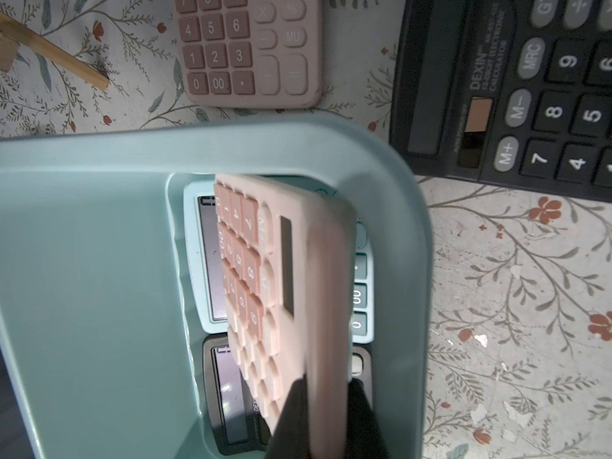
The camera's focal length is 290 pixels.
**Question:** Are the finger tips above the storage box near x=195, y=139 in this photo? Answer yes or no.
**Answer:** No

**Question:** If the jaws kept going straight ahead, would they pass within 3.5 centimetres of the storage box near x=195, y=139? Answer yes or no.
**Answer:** No

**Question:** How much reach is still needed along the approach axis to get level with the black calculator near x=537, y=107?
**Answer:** 9.7 centimetres

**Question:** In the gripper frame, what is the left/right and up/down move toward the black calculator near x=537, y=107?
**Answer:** Right 10.4 centimetres; up 7.2 centimetres

